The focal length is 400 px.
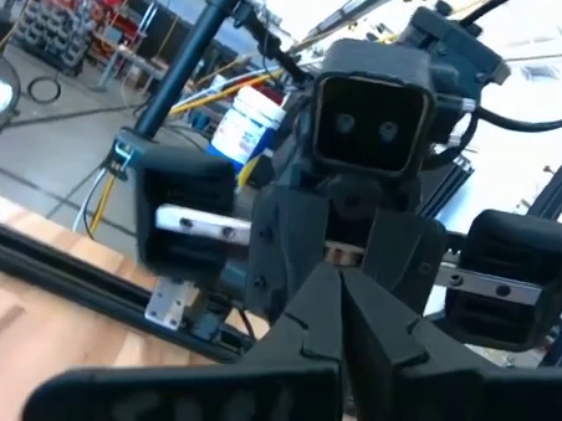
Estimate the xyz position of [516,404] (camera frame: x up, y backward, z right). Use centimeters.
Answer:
(-1.8, -3.5, 2.2)

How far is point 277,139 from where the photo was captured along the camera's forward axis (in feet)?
2.782

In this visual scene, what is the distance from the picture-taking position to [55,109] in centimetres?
380.0

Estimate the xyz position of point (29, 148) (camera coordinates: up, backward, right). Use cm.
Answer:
(42.9, -288.2, -173.5)

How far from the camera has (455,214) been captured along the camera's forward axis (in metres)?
3.893

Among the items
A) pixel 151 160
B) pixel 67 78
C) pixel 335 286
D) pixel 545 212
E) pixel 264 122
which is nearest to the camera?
pixel 335 286

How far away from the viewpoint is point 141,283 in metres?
0.648

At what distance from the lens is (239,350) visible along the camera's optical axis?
60.6 cm

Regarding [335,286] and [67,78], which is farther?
[67,78]

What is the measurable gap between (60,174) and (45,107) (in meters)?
1.301

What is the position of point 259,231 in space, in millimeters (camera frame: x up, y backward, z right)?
(-9, -167, -9)

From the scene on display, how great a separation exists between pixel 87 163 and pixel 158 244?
337.6 cm

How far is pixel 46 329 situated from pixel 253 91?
0.563 m

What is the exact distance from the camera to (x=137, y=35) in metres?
4.498

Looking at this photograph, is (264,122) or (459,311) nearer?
(459,311)

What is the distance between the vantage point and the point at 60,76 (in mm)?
4526

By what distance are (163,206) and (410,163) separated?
114 millimetres

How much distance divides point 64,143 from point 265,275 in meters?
3.651

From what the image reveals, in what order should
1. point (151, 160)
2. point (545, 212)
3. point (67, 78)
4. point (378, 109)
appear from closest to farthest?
point (378, 109) → point (151, 160) → point (545, 212) → point (67, 78)

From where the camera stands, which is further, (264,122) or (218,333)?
(264,122)

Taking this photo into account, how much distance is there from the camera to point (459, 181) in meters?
3.892

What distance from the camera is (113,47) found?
14.858 feet

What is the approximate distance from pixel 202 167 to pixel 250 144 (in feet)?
2.159
